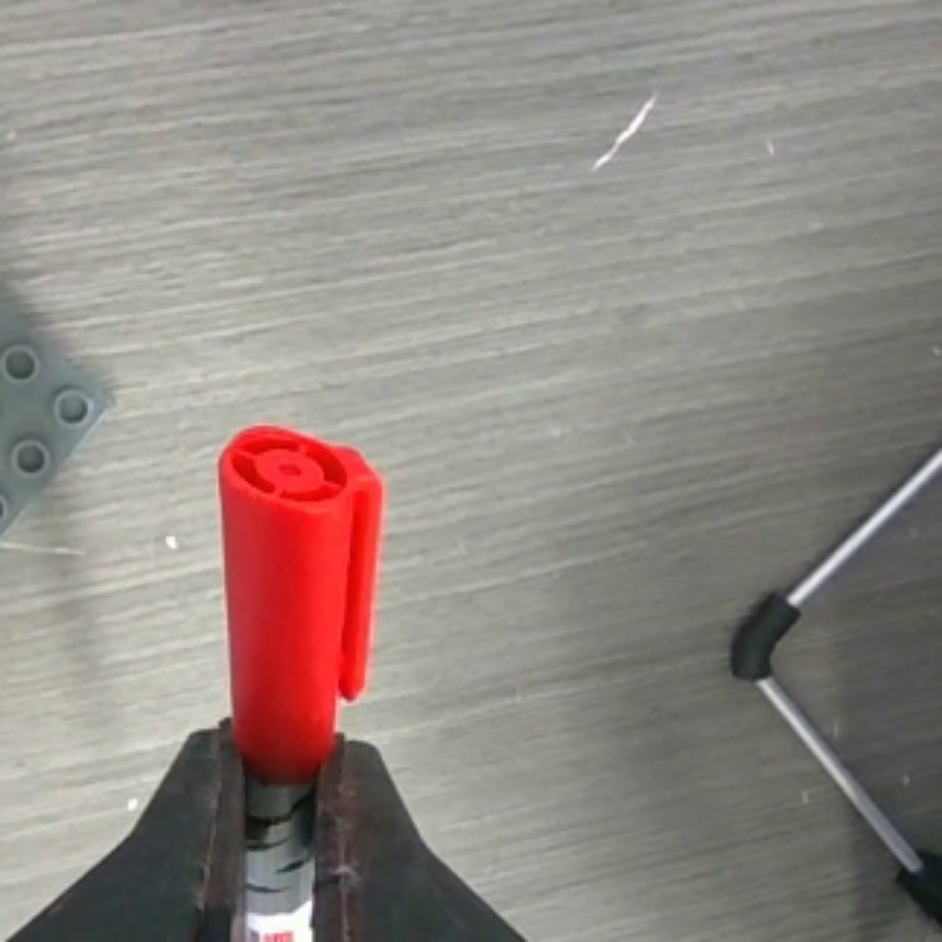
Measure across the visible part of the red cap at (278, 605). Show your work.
Actual span ≈ 1.4 cm
Endpoints: (228, 605), (371, 605)
Span in the image = 371 − 228 = 143 px
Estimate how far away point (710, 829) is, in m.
0.381
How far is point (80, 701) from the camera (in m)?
0.336
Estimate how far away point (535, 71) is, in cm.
32.1
